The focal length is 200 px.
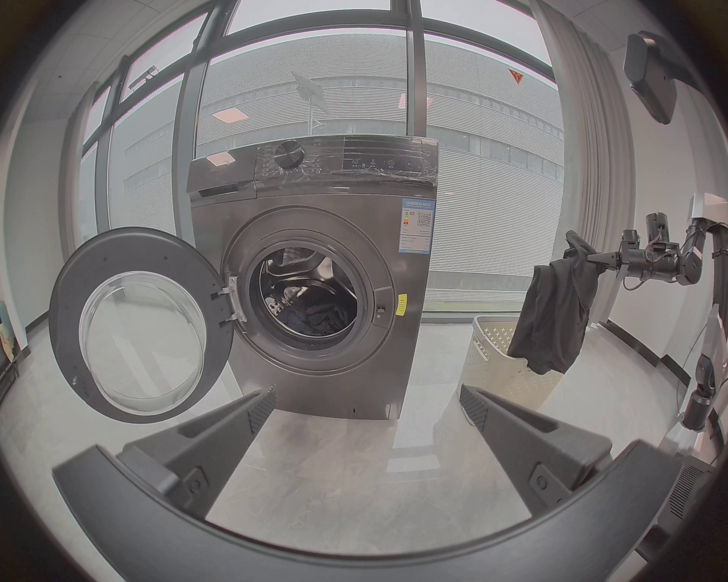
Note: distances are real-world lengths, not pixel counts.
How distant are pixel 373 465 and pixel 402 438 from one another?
0.460ft

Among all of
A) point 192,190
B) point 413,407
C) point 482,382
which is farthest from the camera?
point 413,407

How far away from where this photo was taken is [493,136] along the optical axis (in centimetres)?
84.1

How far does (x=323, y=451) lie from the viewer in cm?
51.6

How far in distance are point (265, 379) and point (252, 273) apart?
14.20 inches

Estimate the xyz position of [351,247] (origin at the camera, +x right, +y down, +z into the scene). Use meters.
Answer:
(-0.025, -0.092, 0.412)

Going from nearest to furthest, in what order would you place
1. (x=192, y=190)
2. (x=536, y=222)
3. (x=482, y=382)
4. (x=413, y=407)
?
(x=192, y=190) → (x=482, y=382) → (x=413, y=407) → (x=536, y=222)

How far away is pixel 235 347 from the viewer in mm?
526

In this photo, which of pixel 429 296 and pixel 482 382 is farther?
pixel 429 296

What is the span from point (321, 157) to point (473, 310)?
1404 mm

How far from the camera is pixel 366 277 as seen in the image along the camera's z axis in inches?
17.27

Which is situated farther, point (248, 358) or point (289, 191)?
point (248, 358)

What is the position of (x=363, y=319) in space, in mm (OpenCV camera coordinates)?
(-1, 70, 474)

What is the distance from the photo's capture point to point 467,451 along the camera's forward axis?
1.618ft

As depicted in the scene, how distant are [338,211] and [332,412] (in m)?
0.64

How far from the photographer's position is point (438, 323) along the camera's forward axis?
1.28 m

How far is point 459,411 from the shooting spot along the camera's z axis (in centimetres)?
65.3

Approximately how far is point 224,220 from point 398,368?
58.7cm

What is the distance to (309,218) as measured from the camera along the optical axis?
0.39m

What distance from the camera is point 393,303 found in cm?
45.2

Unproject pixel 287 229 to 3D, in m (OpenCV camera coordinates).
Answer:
(-0.164, -0.132, 0.402)

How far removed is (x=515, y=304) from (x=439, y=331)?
73.8 centimetres

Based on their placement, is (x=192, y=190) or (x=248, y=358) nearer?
(x=192, y=190)
